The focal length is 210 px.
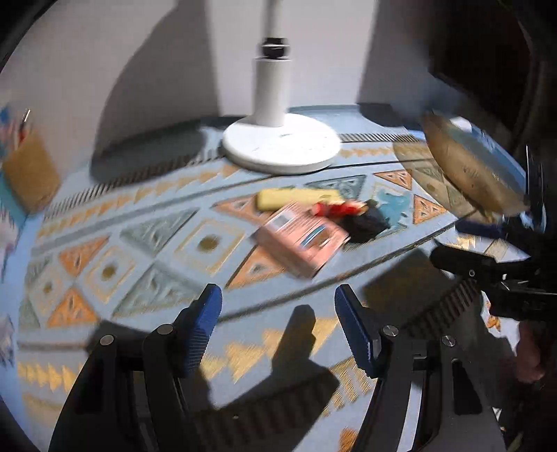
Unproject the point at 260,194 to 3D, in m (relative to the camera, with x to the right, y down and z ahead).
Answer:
(-0.014, -0.034, 0.195)

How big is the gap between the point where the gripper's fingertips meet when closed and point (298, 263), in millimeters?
31

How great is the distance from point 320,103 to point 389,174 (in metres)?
0.200

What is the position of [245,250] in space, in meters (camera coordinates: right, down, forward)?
(-0.024, 0.015, 0.170)

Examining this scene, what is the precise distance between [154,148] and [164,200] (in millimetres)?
125

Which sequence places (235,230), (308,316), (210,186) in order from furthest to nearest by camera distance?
(210,186), (235,230), (308,316)

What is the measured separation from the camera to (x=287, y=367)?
0.116 meters

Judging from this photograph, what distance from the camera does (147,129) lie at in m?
0.274

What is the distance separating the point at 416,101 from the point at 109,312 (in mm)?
687

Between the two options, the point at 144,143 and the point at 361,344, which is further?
the point at 144,143

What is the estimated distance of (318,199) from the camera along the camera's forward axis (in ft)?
0.636

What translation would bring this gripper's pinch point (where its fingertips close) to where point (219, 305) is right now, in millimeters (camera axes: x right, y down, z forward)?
(-32, 7, -18)

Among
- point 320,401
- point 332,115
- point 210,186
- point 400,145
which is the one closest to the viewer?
point 320,401

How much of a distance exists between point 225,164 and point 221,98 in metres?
0.141

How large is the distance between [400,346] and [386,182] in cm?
23.0

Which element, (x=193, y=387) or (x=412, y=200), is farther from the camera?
(x=412, y=200)

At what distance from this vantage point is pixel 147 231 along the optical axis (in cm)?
17.7

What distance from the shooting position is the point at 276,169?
0.225 metres

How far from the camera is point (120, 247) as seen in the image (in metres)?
0.163

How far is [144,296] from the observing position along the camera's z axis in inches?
5.41

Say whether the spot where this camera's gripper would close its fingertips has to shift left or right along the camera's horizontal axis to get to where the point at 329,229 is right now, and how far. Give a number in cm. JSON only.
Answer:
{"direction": "right", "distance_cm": 4.1}

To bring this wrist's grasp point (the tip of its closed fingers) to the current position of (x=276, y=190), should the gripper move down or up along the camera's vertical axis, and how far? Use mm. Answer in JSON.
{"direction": "up", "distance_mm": 74}

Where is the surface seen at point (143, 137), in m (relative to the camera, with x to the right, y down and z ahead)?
(-0.215, -0.153, 0.275)

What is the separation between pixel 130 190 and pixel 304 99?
0.319 metres

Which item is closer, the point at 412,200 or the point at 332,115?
the point at 412,200

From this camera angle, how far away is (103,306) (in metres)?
0.126

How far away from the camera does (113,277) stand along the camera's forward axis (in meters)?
0.143
